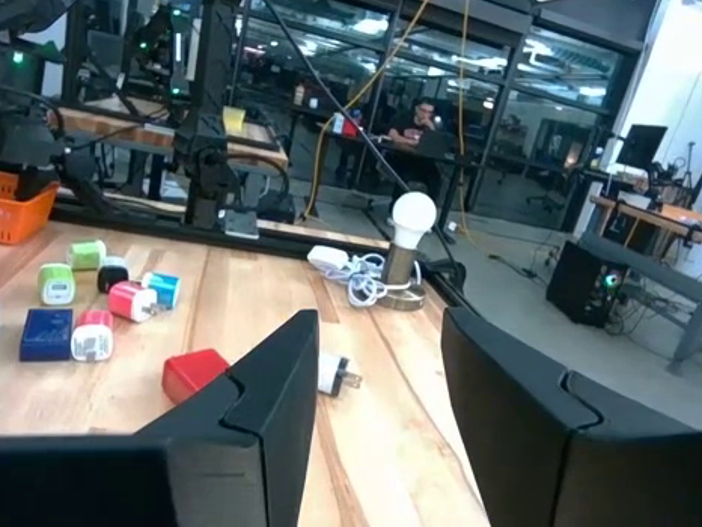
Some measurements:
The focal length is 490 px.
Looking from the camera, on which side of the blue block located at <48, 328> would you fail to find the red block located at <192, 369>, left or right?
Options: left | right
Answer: left
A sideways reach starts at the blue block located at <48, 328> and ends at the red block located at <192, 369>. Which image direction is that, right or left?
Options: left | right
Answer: right
